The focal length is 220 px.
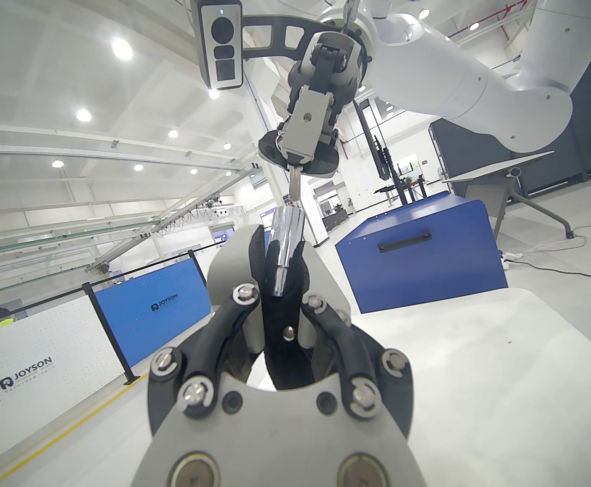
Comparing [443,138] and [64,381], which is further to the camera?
[443,138]

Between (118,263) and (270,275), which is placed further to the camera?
(118,263)

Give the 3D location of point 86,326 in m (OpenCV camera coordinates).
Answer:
(-2.374, 0.948, 2.540)

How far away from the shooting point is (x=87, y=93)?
2.77m

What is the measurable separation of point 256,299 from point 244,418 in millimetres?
40

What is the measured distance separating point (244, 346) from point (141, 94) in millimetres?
4477

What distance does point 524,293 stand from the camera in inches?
17.27

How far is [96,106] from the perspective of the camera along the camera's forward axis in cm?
300.1

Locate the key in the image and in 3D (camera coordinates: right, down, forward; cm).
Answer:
[296,185], at (0.9, -4.0, 14.1)

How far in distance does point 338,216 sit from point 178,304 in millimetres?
5988

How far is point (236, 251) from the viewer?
0.323 ft

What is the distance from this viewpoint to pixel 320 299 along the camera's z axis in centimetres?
9.2

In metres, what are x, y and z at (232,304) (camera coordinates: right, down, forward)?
(-0.019, 0.022, 0.085)

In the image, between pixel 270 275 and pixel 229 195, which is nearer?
pixel 270 275

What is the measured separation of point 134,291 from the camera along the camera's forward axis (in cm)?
286.5

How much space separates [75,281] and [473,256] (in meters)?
6.21

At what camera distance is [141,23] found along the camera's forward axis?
2359 millimetres

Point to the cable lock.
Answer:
(287,231)

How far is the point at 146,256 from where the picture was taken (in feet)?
19.14
